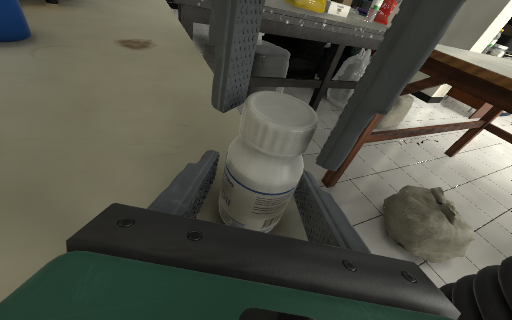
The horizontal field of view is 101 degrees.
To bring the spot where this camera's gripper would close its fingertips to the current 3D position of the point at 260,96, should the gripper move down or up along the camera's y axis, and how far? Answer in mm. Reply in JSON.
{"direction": "up", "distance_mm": 49}

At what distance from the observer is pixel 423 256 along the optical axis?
44.37 inches

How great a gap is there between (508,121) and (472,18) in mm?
2089

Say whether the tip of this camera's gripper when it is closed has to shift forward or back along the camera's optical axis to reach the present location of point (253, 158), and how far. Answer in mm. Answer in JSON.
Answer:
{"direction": "back", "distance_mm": 64}

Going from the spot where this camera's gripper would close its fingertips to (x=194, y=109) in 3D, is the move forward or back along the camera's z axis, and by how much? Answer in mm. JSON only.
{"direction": "forward", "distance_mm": 96}

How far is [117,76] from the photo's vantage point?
0.301 meters

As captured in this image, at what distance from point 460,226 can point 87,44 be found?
5.303 ft

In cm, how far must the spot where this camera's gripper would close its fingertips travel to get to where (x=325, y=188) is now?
134.3

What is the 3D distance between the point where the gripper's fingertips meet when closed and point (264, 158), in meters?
0.068

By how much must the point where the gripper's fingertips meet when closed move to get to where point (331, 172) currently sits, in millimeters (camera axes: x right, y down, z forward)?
(489, 69, 1191)

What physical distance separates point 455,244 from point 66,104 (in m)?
1.579

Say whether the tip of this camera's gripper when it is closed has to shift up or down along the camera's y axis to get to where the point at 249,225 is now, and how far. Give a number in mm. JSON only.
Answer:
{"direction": "down", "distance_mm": 35}

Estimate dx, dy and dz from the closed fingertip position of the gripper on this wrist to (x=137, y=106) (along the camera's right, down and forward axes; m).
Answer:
(-0.146, -0.077, 0.073)

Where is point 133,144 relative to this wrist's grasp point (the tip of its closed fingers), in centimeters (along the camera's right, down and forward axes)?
(-12.3, -2.7, 2.5)

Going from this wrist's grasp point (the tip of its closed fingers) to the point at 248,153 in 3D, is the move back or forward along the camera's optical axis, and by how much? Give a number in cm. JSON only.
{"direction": "back", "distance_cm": 6.3}

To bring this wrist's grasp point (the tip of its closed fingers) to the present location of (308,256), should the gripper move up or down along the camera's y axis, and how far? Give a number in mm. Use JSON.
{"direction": "down", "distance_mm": 19}

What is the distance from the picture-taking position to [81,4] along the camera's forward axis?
519mm

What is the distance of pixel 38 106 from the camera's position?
0.221 meters

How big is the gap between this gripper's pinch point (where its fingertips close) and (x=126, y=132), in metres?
0.147

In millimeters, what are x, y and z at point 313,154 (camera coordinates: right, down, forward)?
(459, -44, 1692)
